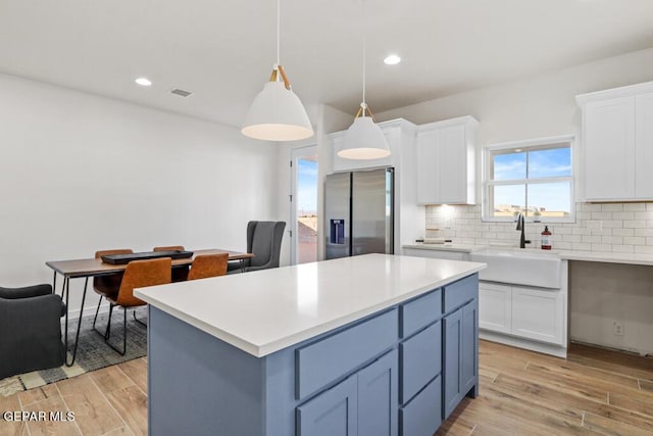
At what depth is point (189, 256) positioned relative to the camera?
365 centimetres

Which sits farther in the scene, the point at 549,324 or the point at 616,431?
the point at 549,324

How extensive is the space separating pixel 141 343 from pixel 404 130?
354 centimetres

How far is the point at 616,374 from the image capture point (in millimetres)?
2680

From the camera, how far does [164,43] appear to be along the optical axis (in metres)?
2.88

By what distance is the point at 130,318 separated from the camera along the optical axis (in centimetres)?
397

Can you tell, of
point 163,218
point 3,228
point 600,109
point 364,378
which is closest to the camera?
point 364,378

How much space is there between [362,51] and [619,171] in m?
2.44

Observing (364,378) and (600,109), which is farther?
(600,109)

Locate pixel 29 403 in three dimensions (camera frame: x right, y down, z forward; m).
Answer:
(-1.93, 1.20, 2.20)

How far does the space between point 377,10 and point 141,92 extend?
303 centimetres

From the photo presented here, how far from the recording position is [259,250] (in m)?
4.48

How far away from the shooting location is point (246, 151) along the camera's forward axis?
576 cm

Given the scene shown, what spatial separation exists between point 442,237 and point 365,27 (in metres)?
2.59

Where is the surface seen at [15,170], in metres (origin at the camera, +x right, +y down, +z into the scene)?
(-3.31, -0.51, 3.62)

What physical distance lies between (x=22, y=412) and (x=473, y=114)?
15.6ft

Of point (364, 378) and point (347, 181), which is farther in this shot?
point (347, 181)

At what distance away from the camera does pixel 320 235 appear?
4578mm

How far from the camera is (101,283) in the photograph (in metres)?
3.43

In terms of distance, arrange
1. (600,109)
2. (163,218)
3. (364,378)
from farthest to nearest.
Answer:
(163,218) > (600,109) > (364,378)

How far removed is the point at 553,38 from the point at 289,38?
2.19m

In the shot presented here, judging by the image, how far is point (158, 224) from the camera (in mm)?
4691

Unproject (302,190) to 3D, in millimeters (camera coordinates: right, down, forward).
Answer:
(-412, -473, 5828)
